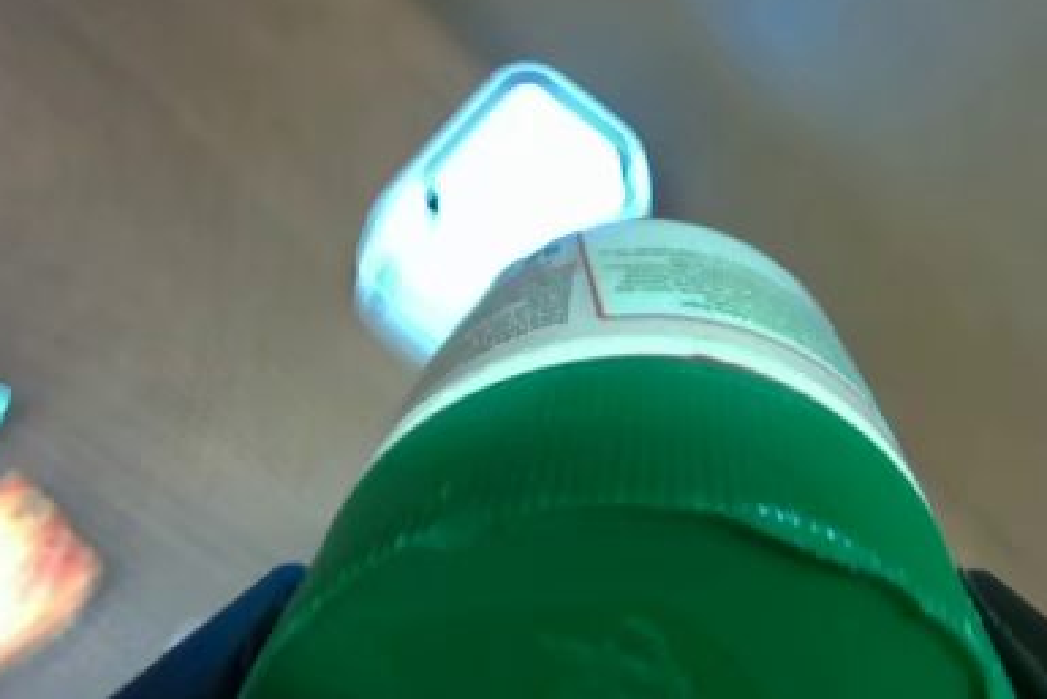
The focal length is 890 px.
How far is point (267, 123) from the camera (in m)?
0.466
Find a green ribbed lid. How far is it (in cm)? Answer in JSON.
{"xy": [629, 594], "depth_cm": 6.5}
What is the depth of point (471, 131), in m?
0.412
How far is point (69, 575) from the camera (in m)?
0.320
